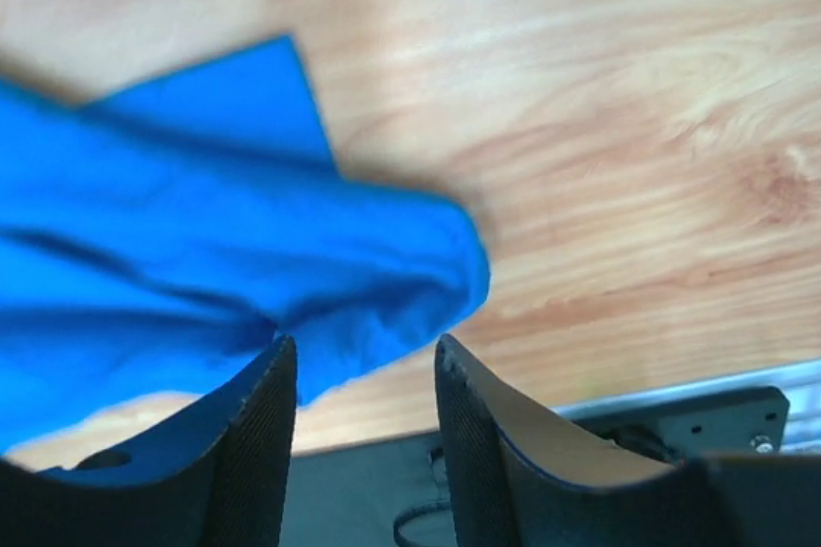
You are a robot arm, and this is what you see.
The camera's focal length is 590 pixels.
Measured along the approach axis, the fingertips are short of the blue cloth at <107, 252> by 8.8 cm.
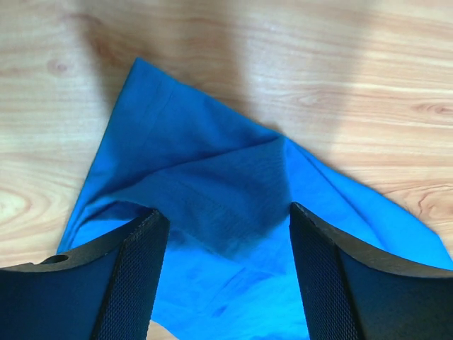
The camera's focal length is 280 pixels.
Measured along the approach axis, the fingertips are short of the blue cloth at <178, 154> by 2.0 cm.
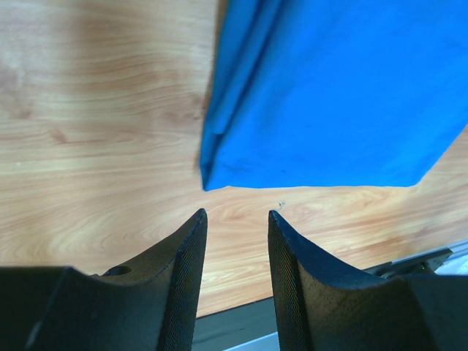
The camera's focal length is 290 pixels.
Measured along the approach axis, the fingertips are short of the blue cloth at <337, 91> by 7.0 cm.
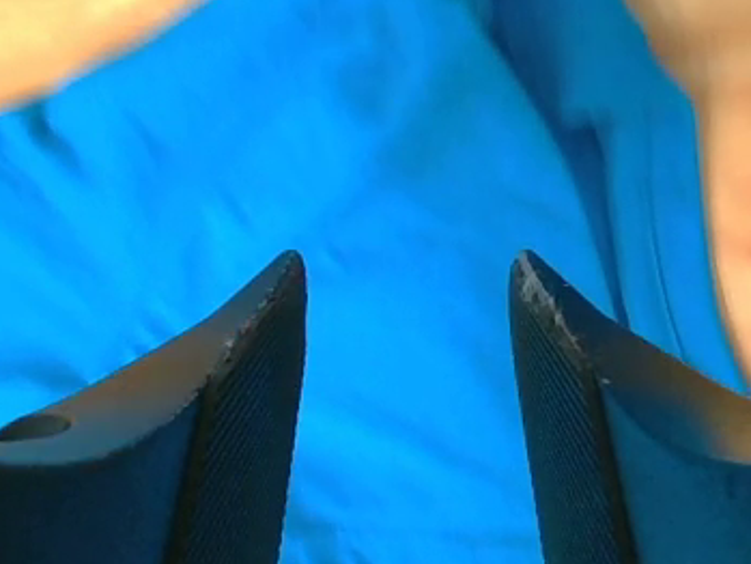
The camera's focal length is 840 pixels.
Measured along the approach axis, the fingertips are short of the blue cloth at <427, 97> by 6.8 cm.
